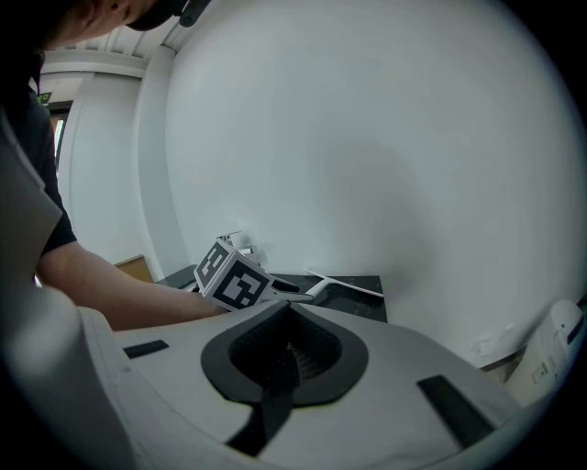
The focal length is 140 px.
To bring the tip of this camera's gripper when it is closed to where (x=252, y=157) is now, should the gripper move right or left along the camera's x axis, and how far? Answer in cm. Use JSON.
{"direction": "left", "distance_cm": 13.0}

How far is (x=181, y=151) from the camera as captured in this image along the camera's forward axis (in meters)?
0.564

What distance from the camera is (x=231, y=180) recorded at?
0.471 m

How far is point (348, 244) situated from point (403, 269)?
17.6 cm

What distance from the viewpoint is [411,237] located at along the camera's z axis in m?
0.298

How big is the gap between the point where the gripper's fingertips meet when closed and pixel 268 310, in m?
0.022

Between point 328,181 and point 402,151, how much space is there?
0.201 metres

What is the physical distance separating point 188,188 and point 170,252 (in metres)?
0.442

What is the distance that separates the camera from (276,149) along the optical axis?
0.375 metres

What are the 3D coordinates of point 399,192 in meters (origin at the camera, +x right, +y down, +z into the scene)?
(0.258, -0.101, 0.285)

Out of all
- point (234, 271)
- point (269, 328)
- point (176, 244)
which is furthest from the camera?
point (176, 244)

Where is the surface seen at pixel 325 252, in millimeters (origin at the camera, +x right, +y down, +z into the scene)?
(93, 58, 409)

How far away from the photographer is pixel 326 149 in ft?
1.067

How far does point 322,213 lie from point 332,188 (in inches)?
2.87

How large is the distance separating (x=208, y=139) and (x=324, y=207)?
0.560 meters

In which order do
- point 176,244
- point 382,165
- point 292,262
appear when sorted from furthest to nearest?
point 176,244 > point 292,262 > point 382,165

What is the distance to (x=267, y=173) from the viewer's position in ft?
1.341

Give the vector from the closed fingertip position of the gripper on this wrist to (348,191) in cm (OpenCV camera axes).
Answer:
(14.8, -16.2, 22.8)

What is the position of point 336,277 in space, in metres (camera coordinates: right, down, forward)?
(0.126, 0.132, 0.396)

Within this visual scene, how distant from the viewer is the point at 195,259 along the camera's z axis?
750 mm

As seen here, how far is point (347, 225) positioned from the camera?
14.22 inches

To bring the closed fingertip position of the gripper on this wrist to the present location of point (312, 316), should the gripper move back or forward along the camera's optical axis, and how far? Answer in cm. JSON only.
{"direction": "back", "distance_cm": 2.6}

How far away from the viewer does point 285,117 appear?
335 millimetres

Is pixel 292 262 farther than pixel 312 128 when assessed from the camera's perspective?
Yes

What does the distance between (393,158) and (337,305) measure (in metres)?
0.369

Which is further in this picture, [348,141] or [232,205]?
[232,205]

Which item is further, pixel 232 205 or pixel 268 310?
pixel 232 205
